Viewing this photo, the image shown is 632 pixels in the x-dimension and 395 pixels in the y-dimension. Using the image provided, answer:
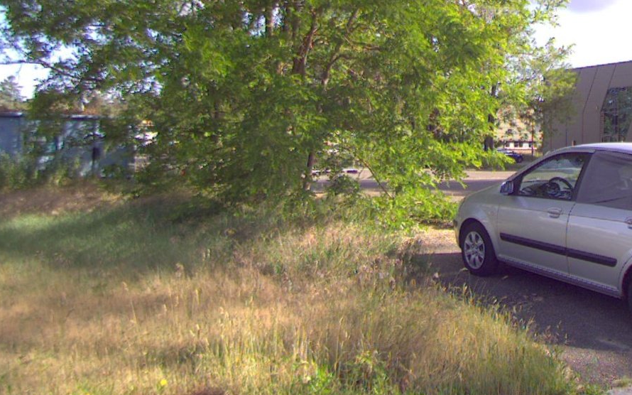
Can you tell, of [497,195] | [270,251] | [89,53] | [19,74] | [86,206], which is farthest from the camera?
[89,53]

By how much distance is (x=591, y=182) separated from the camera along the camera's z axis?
5.92 meters

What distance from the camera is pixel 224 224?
352 inches

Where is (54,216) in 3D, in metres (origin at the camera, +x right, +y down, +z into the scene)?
(-3.36, 0.21, 10.10)

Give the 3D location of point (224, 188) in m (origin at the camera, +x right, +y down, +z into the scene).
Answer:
(-1.16, -0.12, 9.65)

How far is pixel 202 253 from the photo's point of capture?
804 centimetres

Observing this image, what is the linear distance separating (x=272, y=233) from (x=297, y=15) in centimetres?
351

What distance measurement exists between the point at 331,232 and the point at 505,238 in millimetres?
2170

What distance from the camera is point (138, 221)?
9.67 m

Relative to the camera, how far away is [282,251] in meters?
8.03

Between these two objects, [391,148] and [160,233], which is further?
[160,233]

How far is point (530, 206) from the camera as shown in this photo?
6.53 m

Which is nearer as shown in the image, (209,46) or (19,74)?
(209,46)

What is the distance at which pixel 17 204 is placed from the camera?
11716 millimetres

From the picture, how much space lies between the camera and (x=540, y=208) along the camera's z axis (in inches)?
249

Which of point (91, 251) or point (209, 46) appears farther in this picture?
point (91, 251)

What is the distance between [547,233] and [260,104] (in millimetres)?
3484

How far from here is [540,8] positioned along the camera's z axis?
11.0 meters

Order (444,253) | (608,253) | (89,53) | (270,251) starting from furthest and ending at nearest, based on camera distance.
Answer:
1. (89,53)
2. (444,253)
3. (270,251)
4. (608,253)

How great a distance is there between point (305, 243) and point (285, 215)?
3.00 feet

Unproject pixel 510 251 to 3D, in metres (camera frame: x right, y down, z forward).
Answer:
(1.98, 0.54, 6.97)

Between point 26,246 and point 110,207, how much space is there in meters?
1.60

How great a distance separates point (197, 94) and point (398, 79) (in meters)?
2.33
